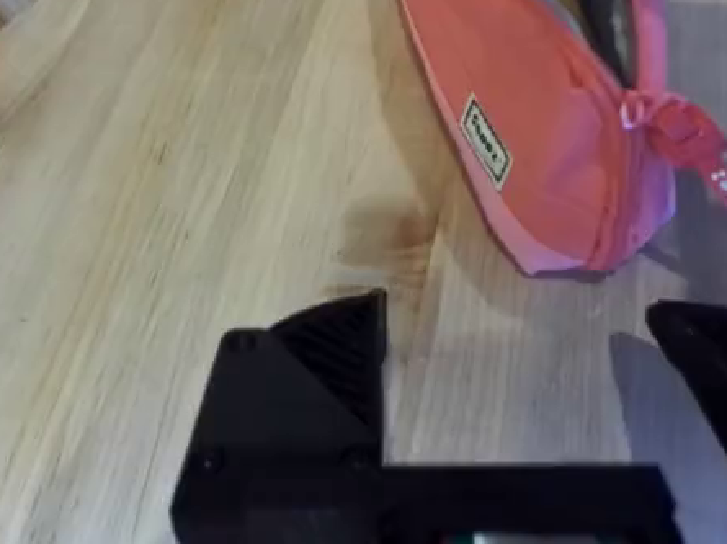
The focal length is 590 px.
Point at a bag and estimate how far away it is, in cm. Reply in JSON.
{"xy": [572, 141], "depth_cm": 19.5}
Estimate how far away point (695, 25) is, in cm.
30.7
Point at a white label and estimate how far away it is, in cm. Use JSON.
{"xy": [479, 133], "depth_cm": 22.3}
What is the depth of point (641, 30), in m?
0.19
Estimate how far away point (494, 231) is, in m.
0.26
